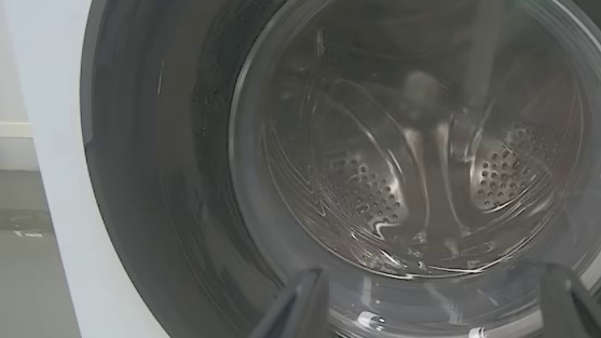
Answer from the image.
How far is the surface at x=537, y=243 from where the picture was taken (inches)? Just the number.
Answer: 16.4
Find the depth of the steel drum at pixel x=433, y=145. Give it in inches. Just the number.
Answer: 16.6
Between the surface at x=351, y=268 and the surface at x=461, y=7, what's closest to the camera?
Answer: surface at x=461, y=7
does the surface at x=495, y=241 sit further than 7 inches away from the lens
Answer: Yes
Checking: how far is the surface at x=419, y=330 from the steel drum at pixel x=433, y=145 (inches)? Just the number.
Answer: 6.3
